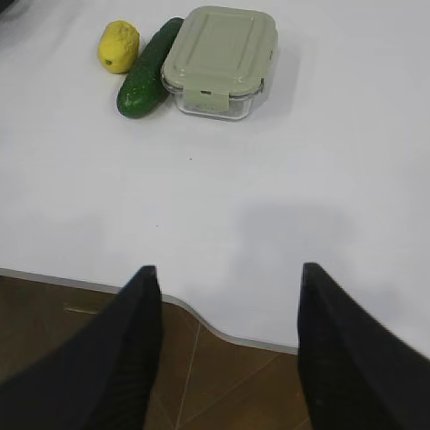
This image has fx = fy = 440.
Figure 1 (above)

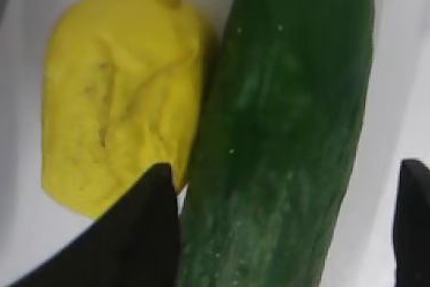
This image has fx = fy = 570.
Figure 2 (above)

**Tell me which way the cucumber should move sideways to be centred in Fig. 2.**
Left.

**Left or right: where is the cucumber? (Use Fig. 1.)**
Left.

